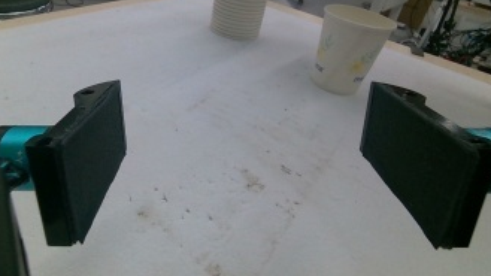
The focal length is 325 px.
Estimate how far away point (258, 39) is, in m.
0.460
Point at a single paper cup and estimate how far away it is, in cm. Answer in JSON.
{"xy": [351, 47], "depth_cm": 32.1}
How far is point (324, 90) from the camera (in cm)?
35.8
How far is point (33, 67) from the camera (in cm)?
30.5
